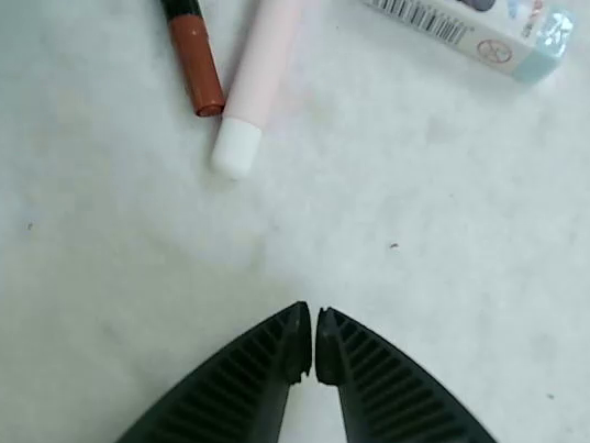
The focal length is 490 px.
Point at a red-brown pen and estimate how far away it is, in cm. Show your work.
Position in the image: (193, 55)
Edges: (178, 61), (211, 52)
Span in the image = √((211 - 178)² + (61 - 52)²) = 34 px
Actual span ≈ 1.2 cm
Distance from the camera = focal length · actual span / span in the image = 490 · 1.2 / 34 = 17.3 cm
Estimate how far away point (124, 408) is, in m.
0.156
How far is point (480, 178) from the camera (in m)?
0.190
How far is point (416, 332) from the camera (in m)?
0.178
